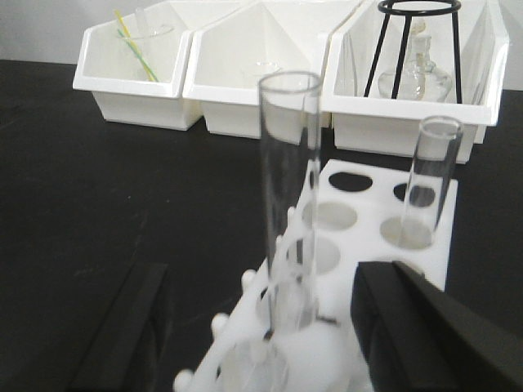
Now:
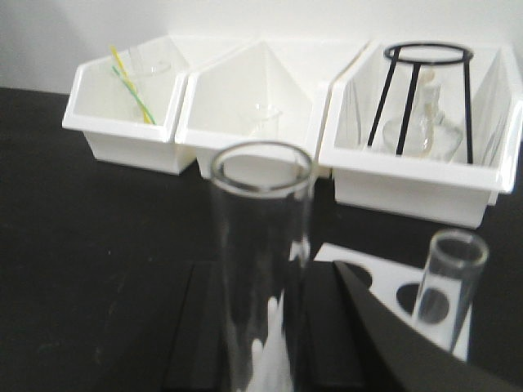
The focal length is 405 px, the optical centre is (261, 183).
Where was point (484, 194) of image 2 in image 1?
[471, 130]
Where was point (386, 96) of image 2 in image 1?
[381, 48]
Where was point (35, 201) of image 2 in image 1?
[53, 157]
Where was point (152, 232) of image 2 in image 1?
[167, 179]
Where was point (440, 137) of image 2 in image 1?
[432, 84]
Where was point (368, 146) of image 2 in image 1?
[365, 97]
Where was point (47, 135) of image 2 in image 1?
[55, 101]
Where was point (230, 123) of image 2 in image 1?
[232, 81]
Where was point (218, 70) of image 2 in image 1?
[220, 29]
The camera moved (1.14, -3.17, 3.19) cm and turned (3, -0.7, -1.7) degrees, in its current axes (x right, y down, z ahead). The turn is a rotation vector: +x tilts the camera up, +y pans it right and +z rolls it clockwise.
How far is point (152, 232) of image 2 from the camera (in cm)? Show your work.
Match in image 1: (167, 179)
Lens distortion: small
With the camera's turn undone = (167, 179) rotated by (-3, 0.7, 1.7) degrees = (172, 197)
Shift in y = 197 - 232 = -35 px
Pixels from centre = 197 - 183 = 14 px
Depth = (focal length × move down - pixels from centre × move ahead) / shift = (405 × (-3.17) - 14 × 3.19) / (-35) = (-1283.85 - 44.66) / (-35) = -1328.51 / (-35) = 38.0 cm
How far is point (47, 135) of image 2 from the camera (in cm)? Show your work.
Match in image 1: (55, 101)
Lens distortion: small
With the camera's turn undone = (55, 101) rotated by (-3, 0.7, 1.7) degrees = (65, 117)
Shift in x = 65 - 47 = 18 px
Pixels from centre = 65 - 261 = -196 px
Depth = (focal length × move right - pixels from centre × move ahead) / shift = (405 × 1.14 - (-196) × 3.19) / 18 = (461.7 - (-625.24)) / 18 = 1086.94 / 18 = 60.4 cm
